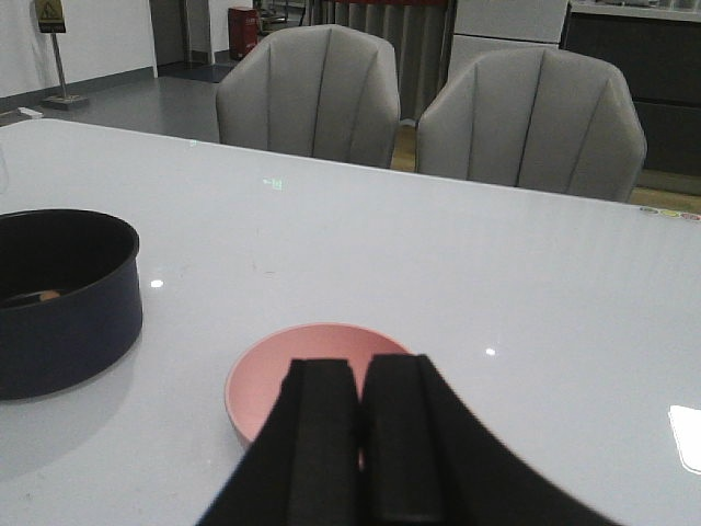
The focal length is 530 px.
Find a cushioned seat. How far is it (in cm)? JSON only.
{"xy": [312, 93], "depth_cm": 132.5}
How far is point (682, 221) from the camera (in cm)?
76.8
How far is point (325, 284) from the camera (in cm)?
58.2
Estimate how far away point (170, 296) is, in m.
0.547
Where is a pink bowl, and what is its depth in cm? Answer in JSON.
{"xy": [254, 380], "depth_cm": 38.8}
